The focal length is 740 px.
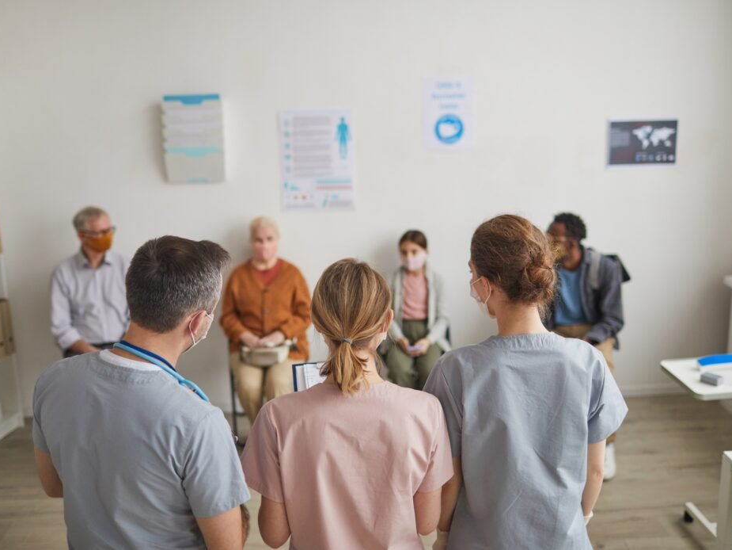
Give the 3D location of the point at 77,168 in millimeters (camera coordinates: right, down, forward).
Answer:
(-1713, -633, 4375)

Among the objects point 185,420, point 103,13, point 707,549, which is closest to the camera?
point 185,420

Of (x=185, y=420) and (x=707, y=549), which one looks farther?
(x=707, y=549)

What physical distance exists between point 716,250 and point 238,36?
3169 millimetres

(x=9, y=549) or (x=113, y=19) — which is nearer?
(x=9, y=549)

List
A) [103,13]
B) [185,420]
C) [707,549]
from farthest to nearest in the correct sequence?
1. [103,13]
2. [707,549]
3. [185,420]

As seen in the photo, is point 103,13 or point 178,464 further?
point 103,13

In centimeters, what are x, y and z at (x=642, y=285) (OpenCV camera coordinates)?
(172, 7, 466)

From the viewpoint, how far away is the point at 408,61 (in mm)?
4299

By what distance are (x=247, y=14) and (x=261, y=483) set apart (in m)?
3.18

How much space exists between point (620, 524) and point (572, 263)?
1348 mm

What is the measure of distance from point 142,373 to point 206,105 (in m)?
2.93

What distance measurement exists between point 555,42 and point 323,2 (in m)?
1.36

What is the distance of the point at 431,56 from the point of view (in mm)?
4298

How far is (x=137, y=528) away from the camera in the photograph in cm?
165

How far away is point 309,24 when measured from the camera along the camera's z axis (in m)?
4.22

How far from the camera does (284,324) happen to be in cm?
429

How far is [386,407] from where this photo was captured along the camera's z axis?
1.70 metres

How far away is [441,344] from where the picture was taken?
433 cm

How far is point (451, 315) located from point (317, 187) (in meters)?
1.15

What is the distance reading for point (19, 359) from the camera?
462 cm

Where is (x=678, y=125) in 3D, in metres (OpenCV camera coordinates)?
(1.86, -0.89, 4.46)

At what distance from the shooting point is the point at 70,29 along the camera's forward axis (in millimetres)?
4212
